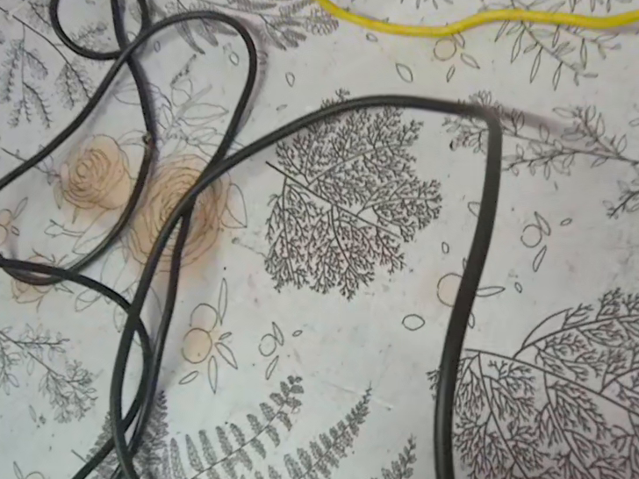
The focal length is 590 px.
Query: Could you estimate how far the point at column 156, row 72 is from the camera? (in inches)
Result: 9.2 inches
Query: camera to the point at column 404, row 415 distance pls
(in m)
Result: 0.153 metres
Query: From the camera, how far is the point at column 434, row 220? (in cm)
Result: 16.7 centimetres
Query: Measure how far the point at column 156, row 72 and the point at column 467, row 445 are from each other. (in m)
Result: 0.166 metres
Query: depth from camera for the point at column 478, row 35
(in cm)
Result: 18.0 centimetres
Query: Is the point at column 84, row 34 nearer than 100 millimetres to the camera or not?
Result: no
